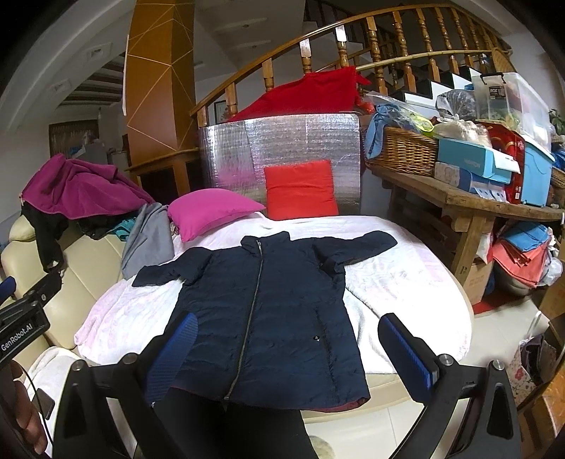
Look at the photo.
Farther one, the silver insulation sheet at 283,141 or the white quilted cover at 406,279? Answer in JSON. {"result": "silver insulation sheet"}
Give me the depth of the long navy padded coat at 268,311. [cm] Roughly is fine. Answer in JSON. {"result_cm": 51}
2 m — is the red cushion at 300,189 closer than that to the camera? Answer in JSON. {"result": true}
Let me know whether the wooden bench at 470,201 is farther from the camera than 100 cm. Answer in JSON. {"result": false}
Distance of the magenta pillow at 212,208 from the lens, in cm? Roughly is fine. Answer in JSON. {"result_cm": 90}
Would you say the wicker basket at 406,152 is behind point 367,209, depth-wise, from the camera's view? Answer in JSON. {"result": false}
